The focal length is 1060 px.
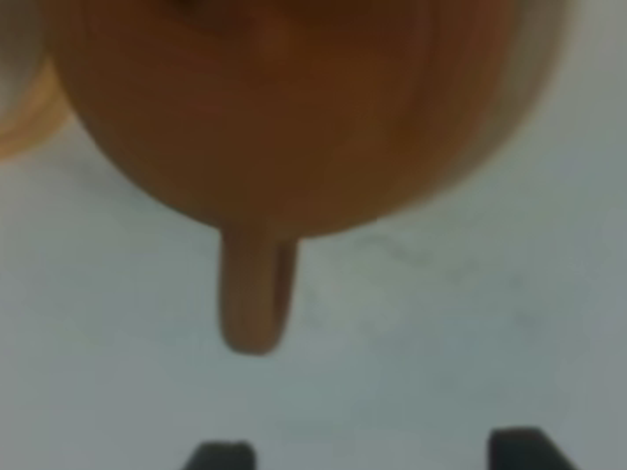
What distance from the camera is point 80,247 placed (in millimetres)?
284

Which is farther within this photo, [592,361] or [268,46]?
[592,361]

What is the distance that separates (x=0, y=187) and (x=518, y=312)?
5.47 inches

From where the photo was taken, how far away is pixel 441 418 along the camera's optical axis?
28.0cm

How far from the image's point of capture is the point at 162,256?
280 mm

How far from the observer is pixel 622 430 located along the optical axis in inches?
10.72

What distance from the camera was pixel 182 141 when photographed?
0.199 metres

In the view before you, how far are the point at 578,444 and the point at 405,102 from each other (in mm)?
126

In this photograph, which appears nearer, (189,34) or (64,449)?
(189,34)

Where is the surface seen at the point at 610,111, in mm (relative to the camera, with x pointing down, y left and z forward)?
(-29, -70, 249)

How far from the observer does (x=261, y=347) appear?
214mm

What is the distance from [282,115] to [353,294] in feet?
0.304

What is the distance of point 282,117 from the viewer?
191mm

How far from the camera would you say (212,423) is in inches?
11.53

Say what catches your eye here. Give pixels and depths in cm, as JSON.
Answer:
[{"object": "handle", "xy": [258, 294], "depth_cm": 20.8}]

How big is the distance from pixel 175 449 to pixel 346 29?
0.155 meters

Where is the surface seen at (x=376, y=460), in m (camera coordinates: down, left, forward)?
(0.061, -0.017, 0.288)
